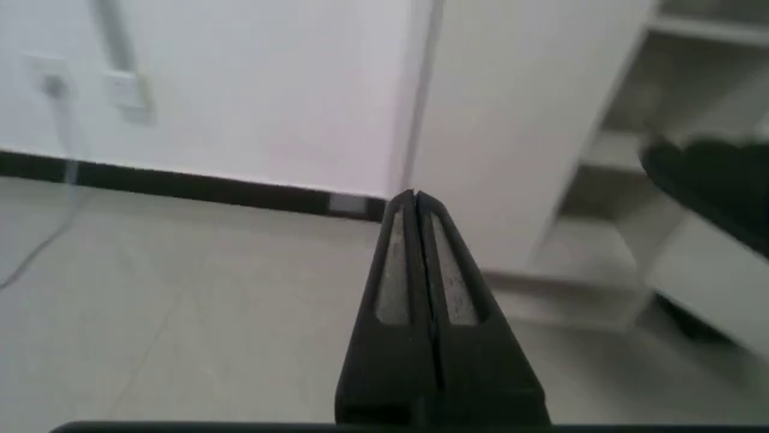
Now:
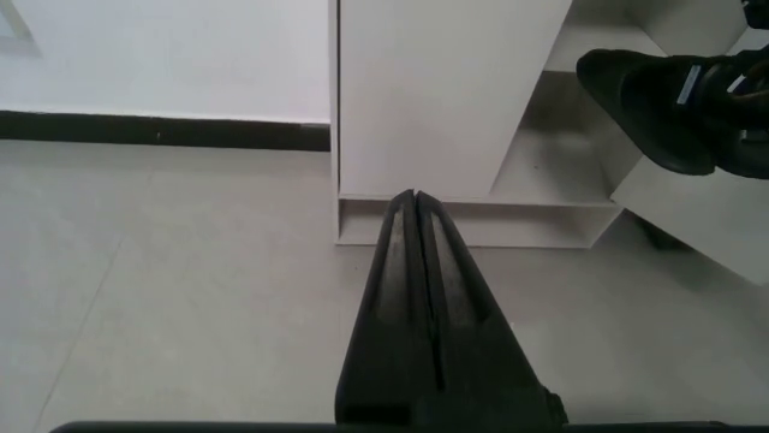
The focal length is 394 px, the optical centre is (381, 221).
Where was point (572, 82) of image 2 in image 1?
[605, 175]
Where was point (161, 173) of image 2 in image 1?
[231, 227]
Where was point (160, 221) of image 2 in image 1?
[227, 269]
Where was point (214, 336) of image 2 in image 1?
[268, 377]
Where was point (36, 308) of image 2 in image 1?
[113, 334]
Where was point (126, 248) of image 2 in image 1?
[195, 289]
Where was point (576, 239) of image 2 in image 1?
[608, 321]
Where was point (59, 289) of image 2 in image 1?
[134, 319]
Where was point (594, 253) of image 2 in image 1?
[624, 338]
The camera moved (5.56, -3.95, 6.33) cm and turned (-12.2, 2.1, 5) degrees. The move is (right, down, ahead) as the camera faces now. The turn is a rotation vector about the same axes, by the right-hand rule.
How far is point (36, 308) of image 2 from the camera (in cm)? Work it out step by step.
Match in image 1: (113, 334)
Lens distortion: small
Corrected for the turn = (113, 334) rotated by (12.2, -2.1, -5) degrees = (111, 272)
Shift in x = 111 - 36 = 75 px
Pixels from centre = 111 - 381 = -270 px
Depth = (focal length × move right - pixels from centre × move ahead) / shift = (394 × 5.56 - (-270) × 6.33) / 75 = (2190.64 - (-1709.1)) / 75 = 3899.74 / 75 = 52.0 cm
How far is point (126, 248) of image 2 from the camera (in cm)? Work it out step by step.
Match in image 1: (195, 289)
Lens distortion: small
Corrected for the turn = (195, 289) rotated by (12.2, -2.1, -5) degrees = (184, 222)
Shift in x = 184 - 126 = 58 px
Pixels from centre = 184 - 381 = -197 px
Depth = (focal length × move right - pixels from centre × move ahead) / shift = (394 × 5.56 - (-197) × 6.33) / 58 = (2190.64 - (-1247.01)) / 58 = 3437.65 / 58 = 59.3 cm
